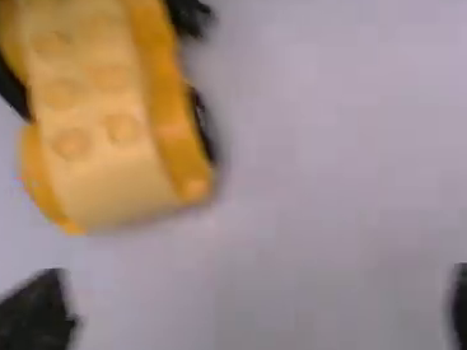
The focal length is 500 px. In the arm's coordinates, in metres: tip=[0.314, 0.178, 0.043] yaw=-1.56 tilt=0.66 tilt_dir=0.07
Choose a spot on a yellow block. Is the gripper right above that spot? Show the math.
Yellow block: pixel (110, 150)
Going straight down, the gripper lands at: (271, 259)
Gap right in the image ≈ -0.045 m
Gap up in the image ≈ 0.033 m
Image right, in the arm's axes = (cos(yaw), sin(yaw)) = (cos(-1.56), sin(-1.56)) = (0.011, -1.000)
Image up, in the arm's axes = (-sin(yaw), cos(yaw)) = (1.000, 0.011)
Move = gap right × image right + gap up × image up = -0.045 × (0.011, -1.000) + 0.033 × (1.000, 0.011) = (0.033, 0.045) m
New position = tip + move = (0.314, 0.178) + (0.033, 0.045) = (0.347, 0.223) m
Distance to move = √(0.033² + 0.045²) = 0.056 m
Lined up (within 0.02 m)? 0.056 ≥ 0.02, so no
